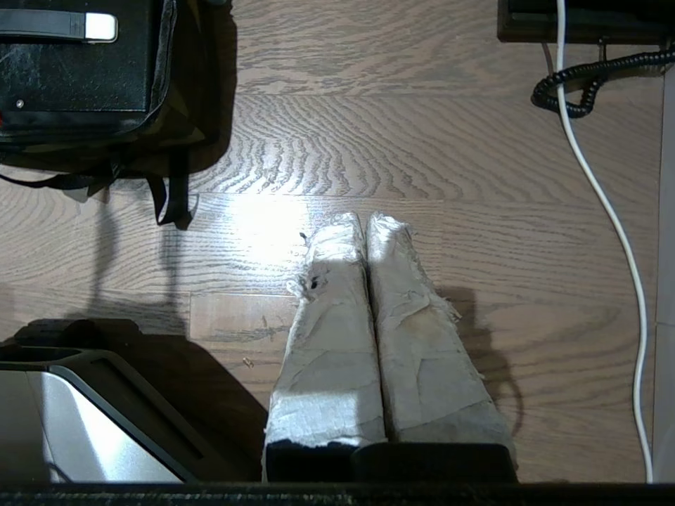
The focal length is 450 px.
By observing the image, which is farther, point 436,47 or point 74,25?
point 436,47

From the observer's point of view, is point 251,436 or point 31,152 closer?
point 31,152

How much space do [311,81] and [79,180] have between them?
33.0cm

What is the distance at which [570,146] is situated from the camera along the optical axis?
0.59 metres

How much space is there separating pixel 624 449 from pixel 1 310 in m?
0.85

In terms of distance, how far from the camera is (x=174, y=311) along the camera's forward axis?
1.963ft

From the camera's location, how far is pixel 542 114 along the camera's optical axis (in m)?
0.59

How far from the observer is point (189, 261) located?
0.60 m

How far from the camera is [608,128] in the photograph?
0.59 metres

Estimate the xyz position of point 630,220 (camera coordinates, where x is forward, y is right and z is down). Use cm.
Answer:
(59.3, 37.5, -4.2)

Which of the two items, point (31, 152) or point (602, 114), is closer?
point (31, 152)

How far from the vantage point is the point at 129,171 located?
59.5 centimetres

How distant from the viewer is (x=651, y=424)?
1.962 ft

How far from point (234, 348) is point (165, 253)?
0.16 meters

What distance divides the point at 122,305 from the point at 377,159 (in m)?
0.39

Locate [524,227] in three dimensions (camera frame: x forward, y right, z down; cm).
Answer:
(59.6, 24.0, -3.3)

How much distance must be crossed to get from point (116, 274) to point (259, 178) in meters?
0.23

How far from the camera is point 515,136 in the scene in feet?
1.96

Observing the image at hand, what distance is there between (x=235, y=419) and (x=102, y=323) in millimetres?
220

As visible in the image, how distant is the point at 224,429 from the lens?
0.60 metres

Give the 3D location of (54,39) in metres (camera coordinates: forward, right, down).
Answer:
(0.446, -0.285, -0.216)
